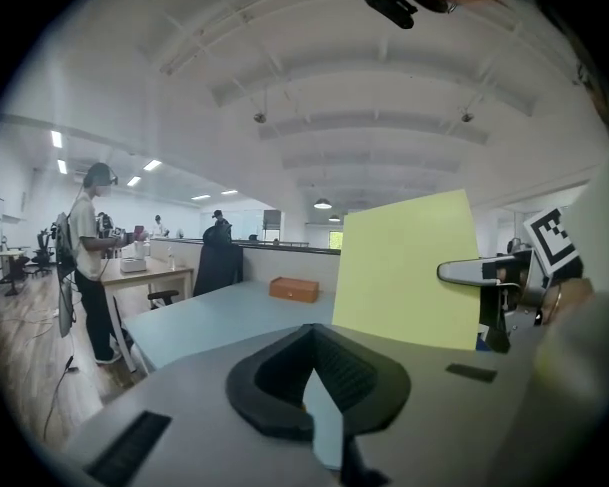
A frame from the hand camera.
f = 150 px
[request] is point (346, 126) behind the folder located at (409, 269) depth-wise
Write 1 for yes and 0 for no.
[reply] 1
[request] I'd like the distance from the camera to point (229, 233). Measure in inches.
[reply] It's 39.9 in away.
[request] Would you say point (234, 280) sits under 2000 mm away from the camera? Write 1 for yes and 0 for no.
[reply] 1
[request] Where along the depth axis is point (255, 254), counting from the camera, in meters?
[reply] Looks like 1.057 m.
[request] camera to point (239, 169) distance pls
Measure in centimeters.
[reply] That's 318.7 cm.
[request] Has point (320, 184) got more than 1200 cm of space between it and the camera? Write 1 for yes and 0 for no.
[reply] 0
